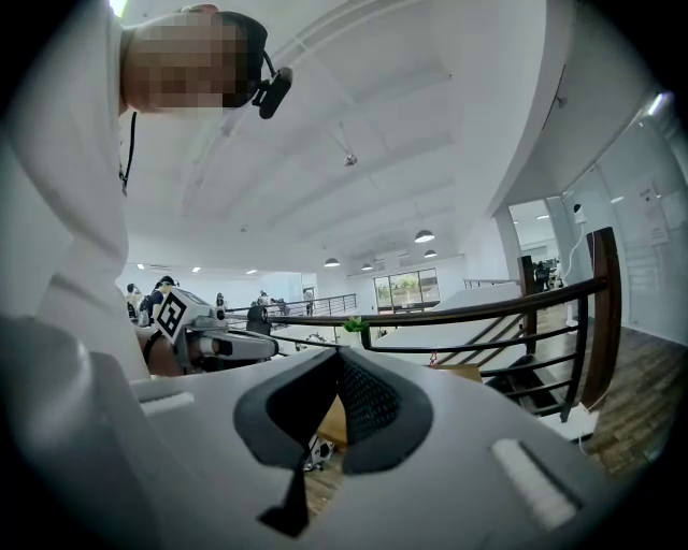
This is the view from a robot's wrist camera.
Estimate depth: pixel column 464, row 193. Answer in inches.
121.7 in

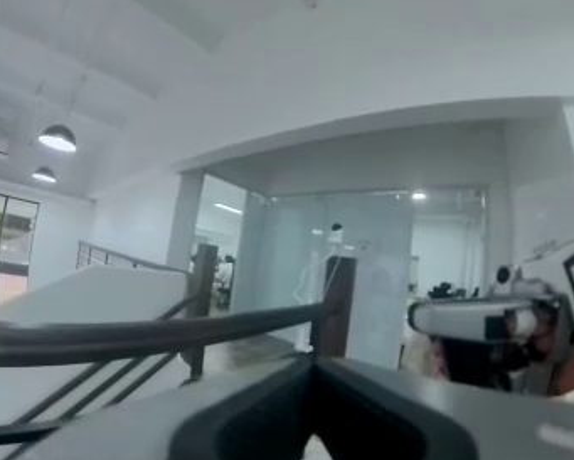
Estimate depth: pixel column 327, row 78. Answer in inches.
70.1 in

